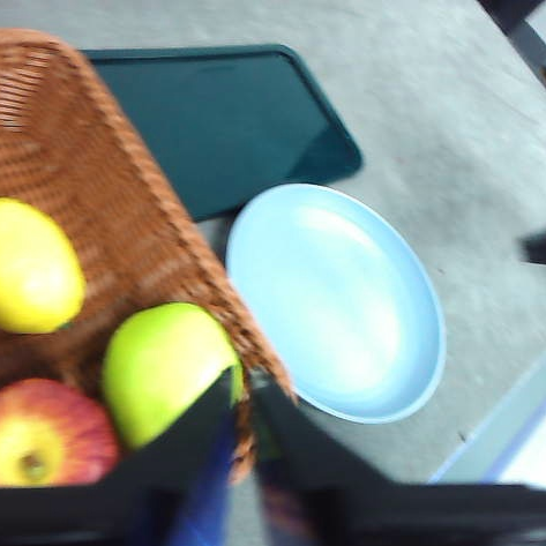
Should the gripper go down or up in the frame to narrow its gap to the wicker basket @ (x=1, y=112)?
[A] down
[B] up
[B] up
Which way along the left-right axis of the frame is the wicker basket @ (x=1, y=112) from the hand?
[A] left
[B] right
[A] left
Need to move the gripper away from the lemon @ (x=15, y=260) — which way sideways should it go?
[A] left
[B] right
[B] right
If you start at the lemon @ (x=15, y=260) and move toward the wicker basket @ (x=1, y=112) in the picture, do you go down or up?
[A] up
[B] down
[A] up
